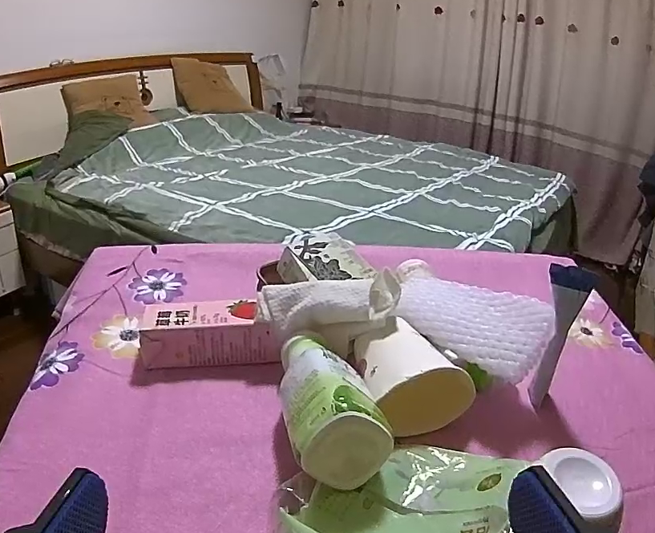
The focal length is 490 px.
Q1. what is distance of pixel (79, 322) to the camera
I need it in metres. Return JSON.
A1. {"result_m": 0.45}

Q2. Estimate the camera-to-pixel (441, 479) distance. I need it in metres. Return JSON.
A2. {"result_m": 0.28}

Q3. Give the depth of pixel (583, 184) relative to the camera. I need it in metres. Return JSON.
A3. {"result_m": 2.79}

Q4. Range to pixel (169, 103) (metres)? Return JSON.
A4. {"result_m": 2.59}

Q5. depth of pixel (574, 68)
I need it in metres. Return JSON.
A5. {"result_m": 2.65}

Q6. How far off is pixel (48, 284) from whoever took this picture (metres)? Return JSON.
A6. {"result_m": 1.72}

